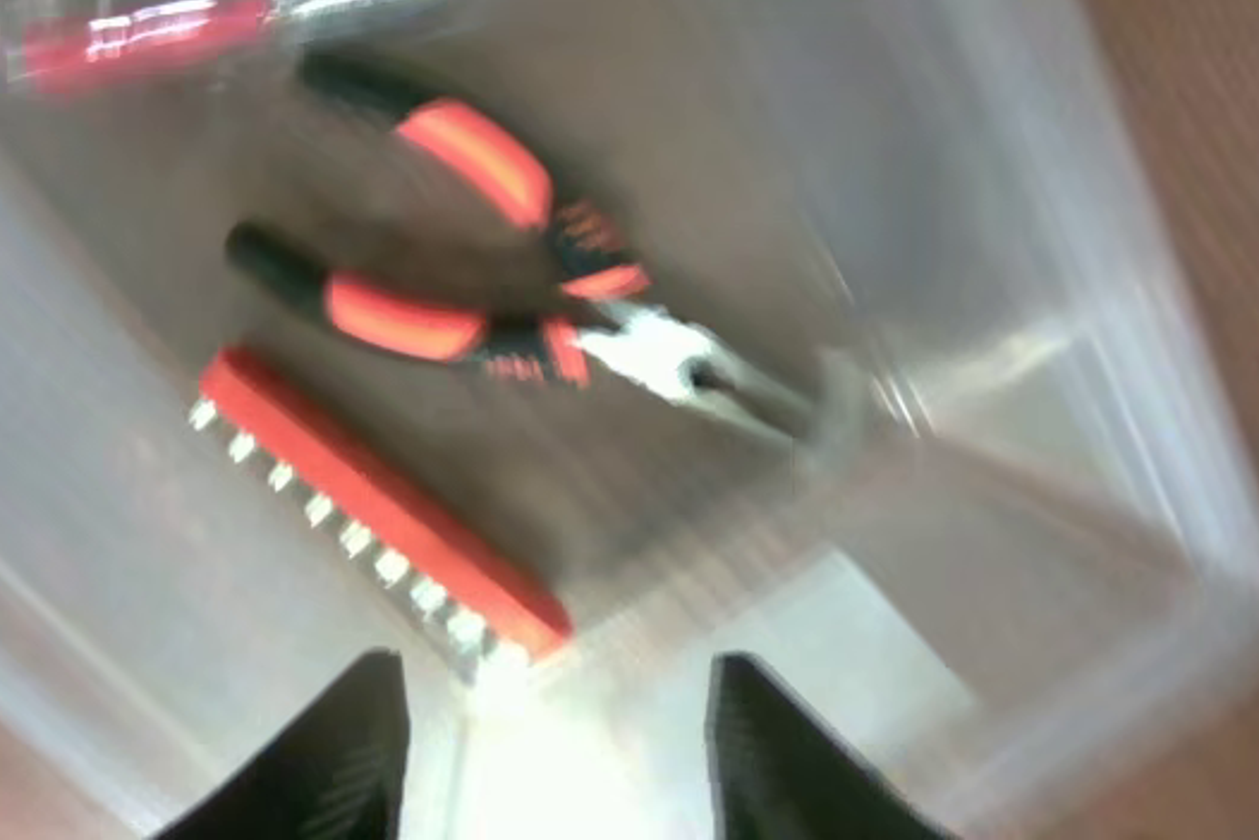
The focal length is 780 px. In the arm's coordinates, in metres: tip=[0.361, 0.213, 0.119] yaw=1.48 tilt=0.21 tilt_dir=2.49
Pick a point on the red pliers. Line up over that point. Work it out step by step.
Red pliers: at (661, 350)
Where the gripper would land: (506, 412)
Gap right in the image ~ 0.041 m
Gap up in the image ~ 0.019 m
Image right, in the arm's axes = (cos(yaw), sin(yaw)) = (cos(1.48), sin(1.48)) = (0.091, 0.996)
Image up, in the arm's axes = (-sin(yaw), cos(yaw)) = (-0.996, 0.091)
Move = gap right * image right + gap up * image up = 0.041 * (0.091, 0.996) + 0.019 * (-0.996, 0.091) = (-0.015, 0.043) m
New position = tip + move = (0.361, 0.213) + (-0.015, 0.043) = (0.346, 0.256) m
Length of the move = sqrt((-0.015)**2 + 0.043**2) = 0.046 m
Lined up already (within 0.02 m)? 0.046 >= 0.02, so no
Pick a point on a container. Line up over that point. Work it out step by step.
Container: at (996, 575)
Where the gripper would land: (506, 412)
Gap right in the image ~ 0.159 m
Gap up in the image ~ -0.058 m
Image right, in the arm's axes = (cos(yaw), sin(yaw)) = (cos(1.48), sin(1.48)) = (0.091, 0.996)
Image up, in the arm's axes = (-sin(yaw), cos(yaw)) = (-0.996, 0.091)
Move = gap right * image right + gap up * image up = 0.159 * (0.091, 0.996) + (-0.058) * (-0.996, 0.091) = (0.072, 0.153) m
New position = tip + move = (0.361, 0.213) + (0.072, 0.153) = (0.433, 0.366) m
Length of the move = sqrt(0.072**2 + 0.153**2) = 0.169 m
Lined up already (within 0.02 m)? 0.169 >= 0.02, so no
